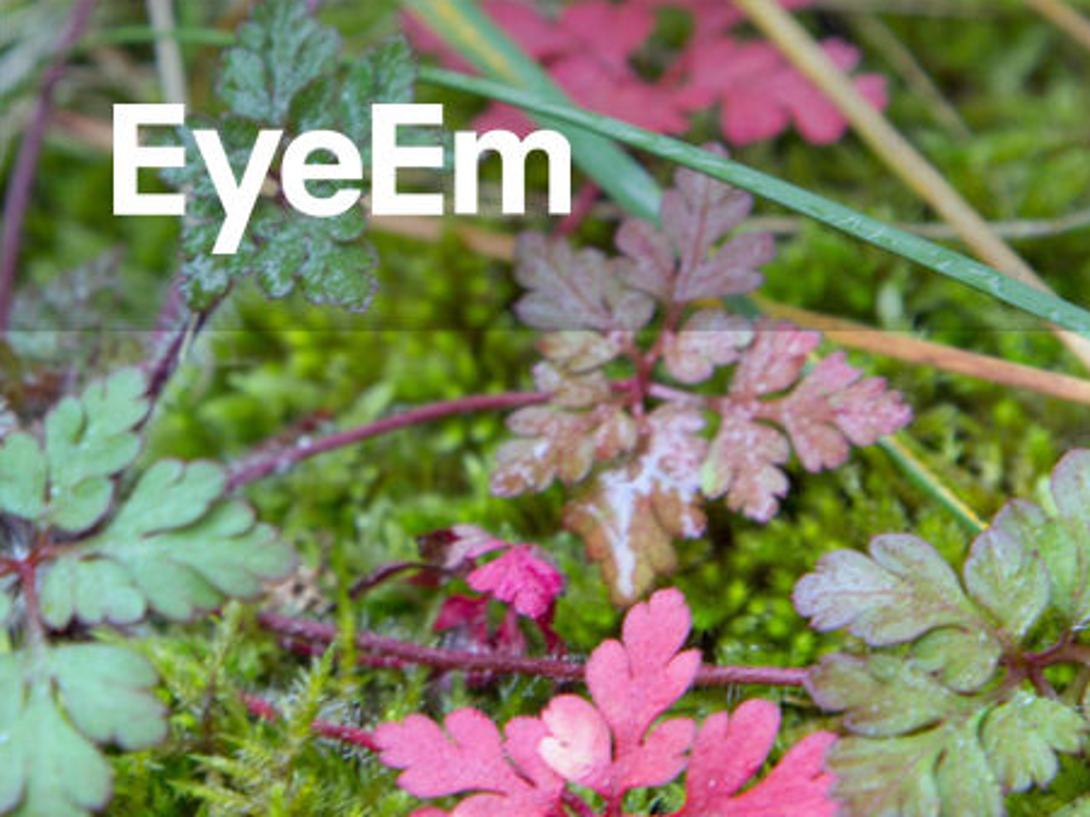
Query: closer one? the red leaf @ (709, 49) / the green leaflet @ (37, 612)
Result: green leaflet
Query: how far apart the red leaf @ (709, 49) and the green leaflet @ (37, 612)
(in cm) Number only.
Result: 9.6
